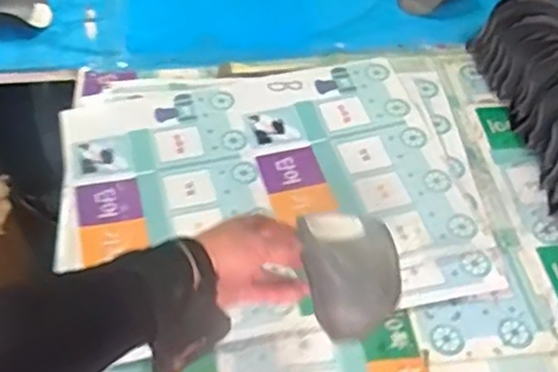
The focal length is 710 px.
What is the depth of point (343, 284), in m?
0.742
